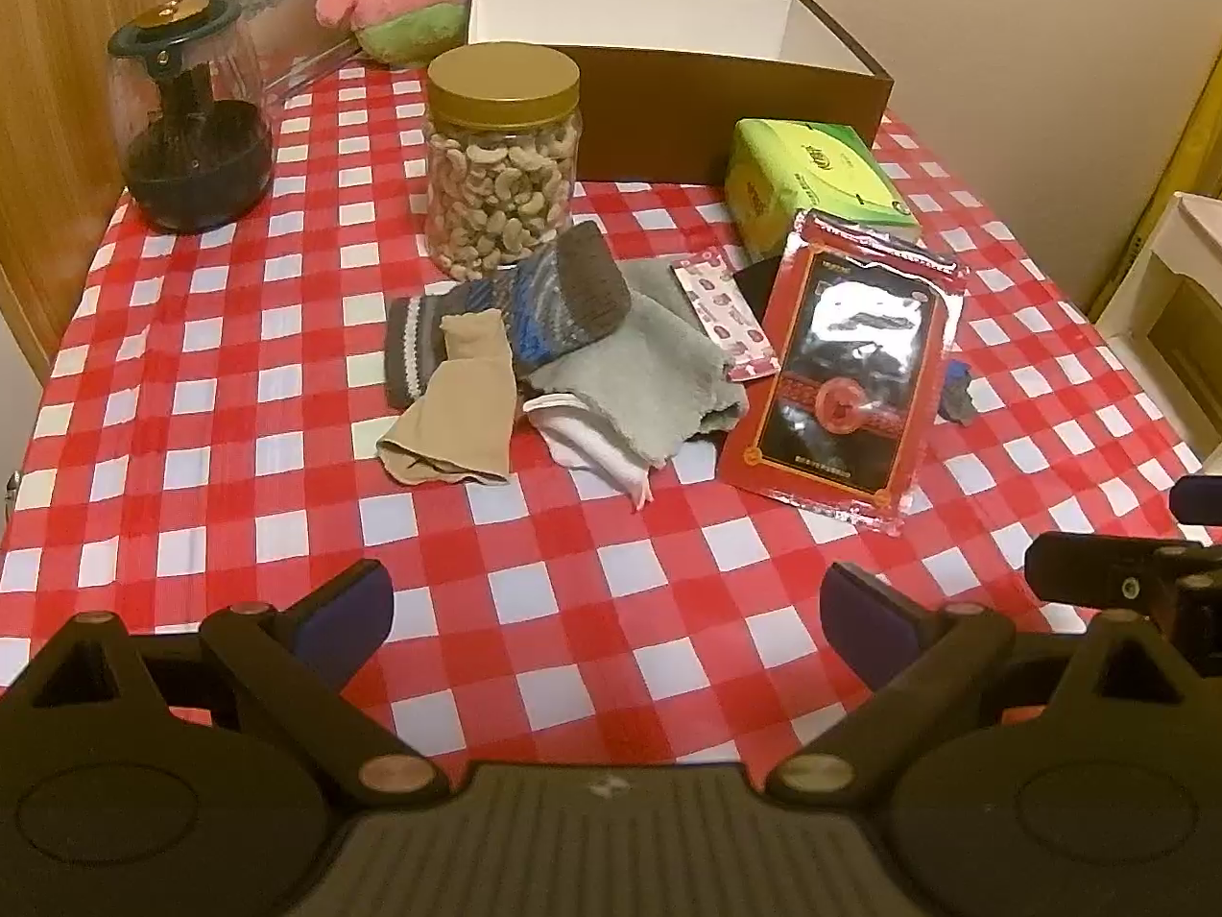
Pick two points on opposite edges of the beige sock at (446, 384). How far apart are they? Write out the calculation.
Real span ≈ 8.6 cm
Edge pixels: (445, 317), (448, 481)
Span in the image = √((448 - 445)² + (481 - 317)²) = 164 px
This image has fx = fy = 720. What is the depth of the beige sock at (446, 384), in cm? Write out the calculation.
Depth = focal length × real span / span in the image = 720 × 8.6 / 164 = 37.8 cm
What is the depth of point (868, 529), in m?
0.366
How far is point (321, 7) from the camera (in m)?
0.604
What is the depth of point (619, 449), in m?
0.355
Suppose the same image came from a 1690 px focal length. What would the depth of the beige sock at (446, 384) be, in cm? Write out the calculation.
Depth = focal length × real span / span in the image = 1690 × 8.6 / 164 = 88.6 cm
